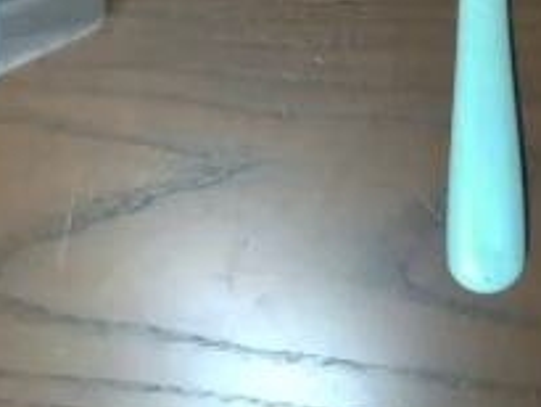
Q1. How far does the spot at (230, 278) lie from the point of view of this shot (cm)? Round it. Leave out the unit.
A1. 27

Q2. Checking: how far is the spot at (130, 56) from my camera right now (cm)? Round it. Leave out the unit.
A2. 26

Q3. Which one is more distant from the lens: the spot at (35, 336) or the spot at (339, 122)?
A3. spot at (35, 336)

Q4. Work out how far the spot at (17, 302) is from the camera's viewpoint. (Unit: cm) Round it. Leave out the unit.
A4. 29

